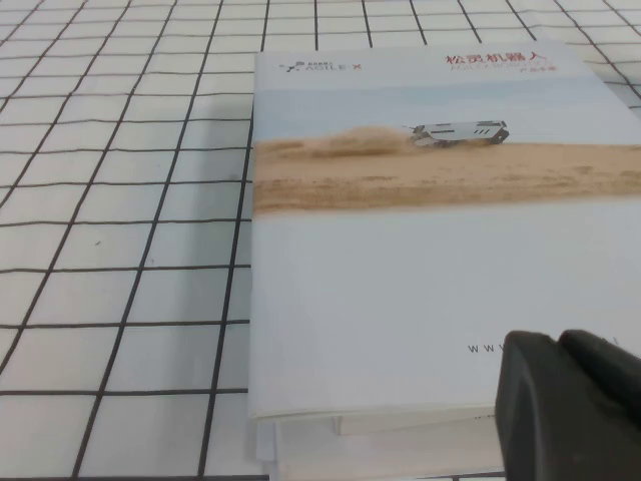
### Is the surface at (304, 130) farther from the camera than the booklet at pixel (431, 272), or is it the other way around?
The surface at (304, 130) is more distant.

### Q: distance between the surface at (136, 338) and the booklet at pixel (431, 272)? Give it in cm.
Best guess: 14.4 centimeters.

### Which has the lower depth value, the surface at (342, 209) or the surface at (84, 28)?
The surface at (342, 209) is closer to the camera.

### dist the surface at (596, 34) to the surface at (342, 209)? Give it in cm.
The distance is about 39.1 centimeters.

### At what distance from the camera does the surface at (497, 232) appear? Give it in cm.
It's about 26.5 centimeters away.

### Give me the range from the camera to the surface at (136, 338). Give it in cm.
The camera is 29.2 centimeters from the surface at (136, 338).

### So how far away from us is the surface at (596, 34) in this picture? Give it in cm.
Looks like 54.0 centimeters.

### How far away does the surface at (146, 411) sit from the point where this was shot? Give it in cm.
Approximately 26.0 centimeters.

